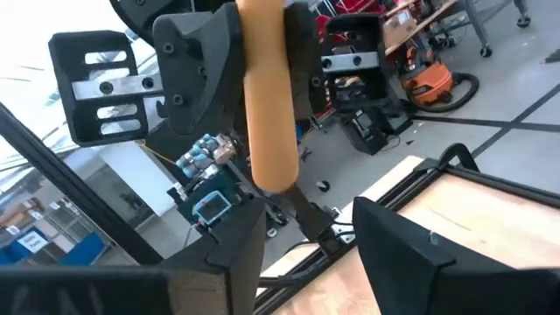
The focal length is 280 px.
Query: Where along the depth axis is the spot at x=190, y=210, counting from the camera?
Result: 2746 mm
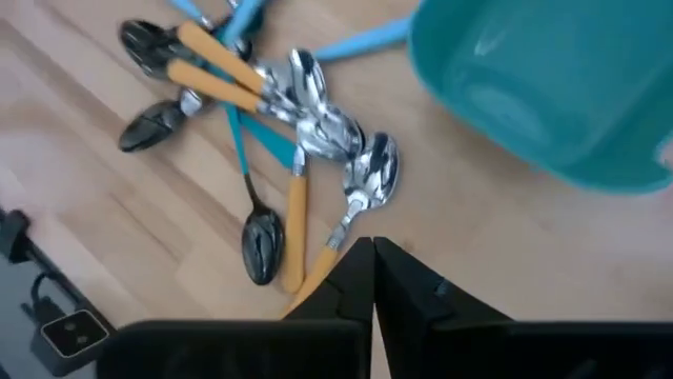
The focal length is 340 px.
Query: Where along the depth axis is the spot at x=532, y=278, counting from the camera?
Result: 238 mm
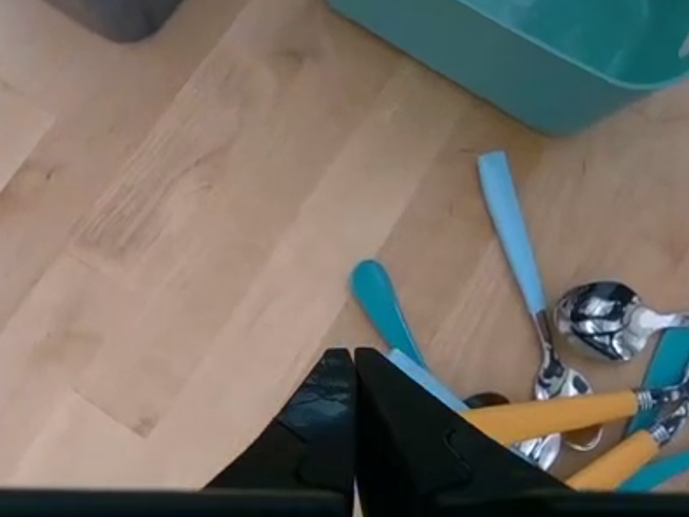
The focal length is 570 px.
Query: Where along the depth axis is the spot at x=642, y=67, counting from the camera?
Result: 325 mm
